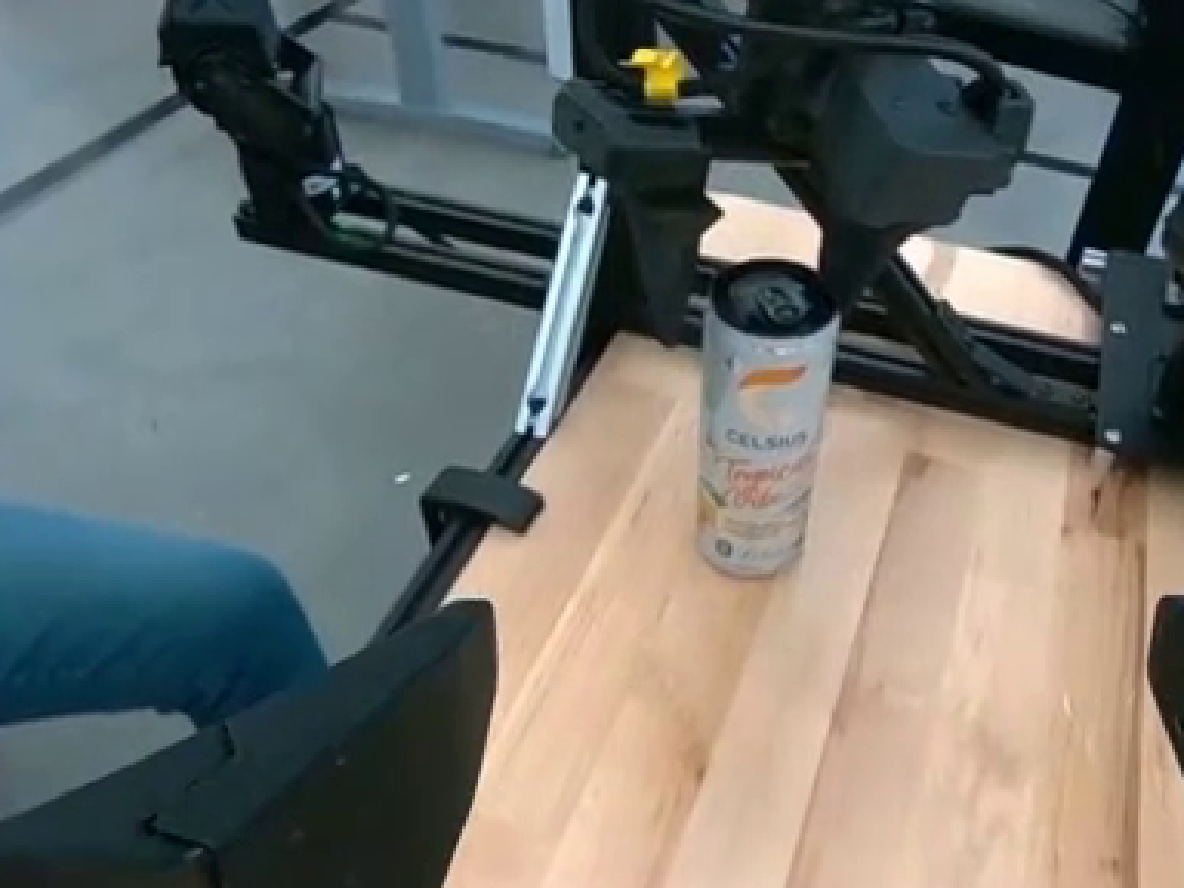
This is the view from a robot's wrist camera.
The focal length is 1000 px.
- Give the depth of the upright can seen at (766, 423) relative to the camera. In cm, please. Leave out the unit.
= 43.0
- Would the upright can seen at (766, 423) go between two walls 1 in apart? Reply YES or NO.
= NO.
